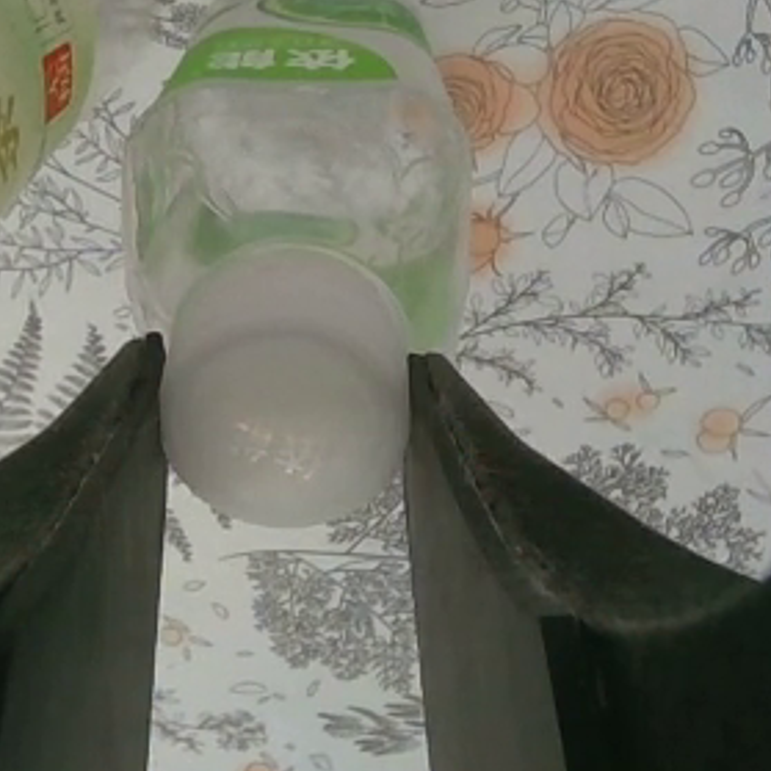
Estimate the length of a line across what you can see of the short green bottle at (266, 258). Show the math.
Actual size ≈ 6.0 cm
Edges: (128, 258), (465, 258)
Size in pixels = 465 − 128 = 337 px
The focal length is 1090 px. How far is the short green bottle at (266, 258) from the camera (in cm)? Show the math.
Distance = focal length × actual size ÷ size in pixels = 1090 × 6.0 ÷ 337 = 19.4 cm
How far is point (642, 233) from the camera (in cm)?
29.3
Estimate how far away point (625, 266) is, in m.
0.297
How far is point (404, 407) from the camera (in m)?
0.137
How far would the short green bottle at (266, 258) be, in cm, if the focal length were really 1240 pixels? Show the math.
Distance = focal length × actual size ÷ size in pixels = 1240 × 6.0 ÷ 337 = 22.1 cm
